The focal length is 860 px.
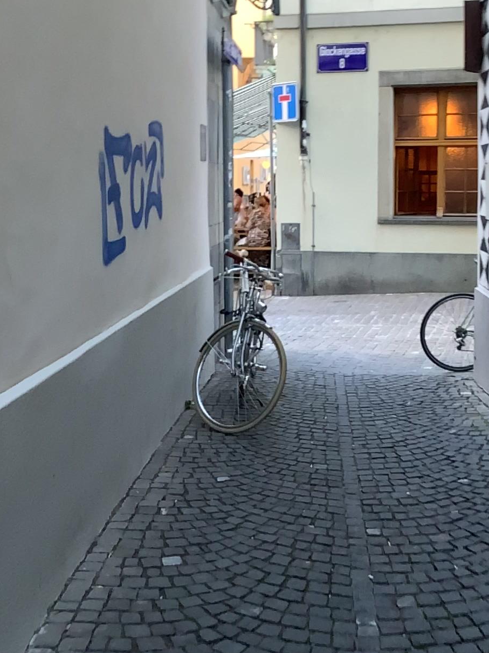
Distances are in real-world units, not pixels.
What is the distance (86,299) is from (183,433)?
1754 mm

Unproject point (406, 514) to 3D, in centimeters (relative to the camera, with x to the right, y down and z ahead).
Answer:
(70, 81, 377)

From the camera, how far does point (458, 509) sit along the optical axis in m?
3.78

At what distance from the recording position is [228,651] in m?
2.66

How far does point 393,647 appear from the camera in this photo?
269cm

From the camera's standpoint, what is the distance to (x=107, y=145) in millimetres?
3660

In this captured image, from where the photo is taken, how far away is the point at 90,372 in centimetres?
337

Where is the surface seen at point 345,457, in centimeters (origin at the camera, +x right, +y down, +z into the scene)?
(53, 69, 458)

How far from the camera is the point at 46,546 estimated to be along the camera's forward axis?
2.84m

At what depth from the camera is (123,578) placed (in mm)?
3087

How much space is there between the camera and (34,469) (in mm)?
2702

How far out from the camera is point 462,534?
3.51 metres

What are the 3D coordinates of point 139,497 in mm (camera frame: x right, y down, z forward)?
(-458, 746, 3898)
